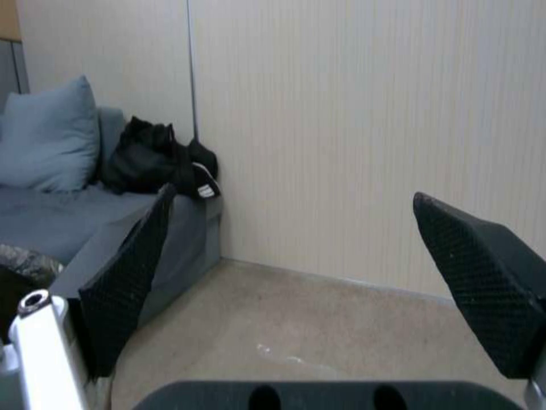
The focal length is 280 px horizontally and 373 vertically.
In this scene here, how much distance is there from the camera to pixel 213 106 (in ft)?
3.887

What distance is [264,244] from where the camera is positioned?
1.204m

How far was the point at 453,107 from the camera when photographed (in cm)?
85.8

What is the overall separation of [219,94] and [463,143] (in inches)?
35.31

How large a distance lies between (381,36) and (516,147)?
0.468m

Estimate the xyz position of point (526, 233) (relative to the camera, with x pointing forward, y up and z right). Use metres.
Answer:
(0.839, -0.062, 0.764)

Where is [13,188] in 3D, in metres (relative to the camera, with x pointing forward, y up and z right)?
(1.204, 0.058, -1.135)

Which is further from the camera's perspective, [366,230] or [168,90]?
[168,90]

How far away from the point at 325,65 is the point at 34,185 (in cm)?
124.9

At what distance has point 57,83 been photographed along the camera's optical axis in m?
1.550

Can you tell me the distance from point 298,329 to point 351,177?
1.453ft

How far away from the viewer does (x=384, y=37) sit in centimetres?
90.0

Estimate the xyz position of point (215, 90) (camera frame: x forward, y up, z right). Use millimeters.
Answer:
(1167, 364, -247)

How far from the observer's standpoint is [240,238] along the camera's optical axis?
4.092 feet

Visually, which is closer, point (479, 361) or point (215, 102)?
point (479, 361)

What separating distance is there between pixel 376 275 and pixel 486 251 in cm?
102.0

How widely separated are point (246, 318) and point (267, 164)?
1.511ft

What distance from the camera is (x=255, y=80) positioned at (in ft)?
3.581

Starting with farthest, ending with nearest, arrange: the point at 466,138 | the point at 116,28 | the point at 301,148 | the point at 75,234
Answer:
the point at 116,28 > the point at 301,148 > the point at 466,138 > the point at 75,234

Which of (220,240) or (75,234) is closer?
(75,234)

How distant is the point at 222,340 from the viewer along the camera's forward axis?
82.6 cm

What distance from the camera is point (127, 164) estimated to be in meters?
1.077

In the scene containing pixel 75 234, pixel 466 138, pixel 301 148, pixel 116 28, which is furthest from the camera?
pixel 116 28
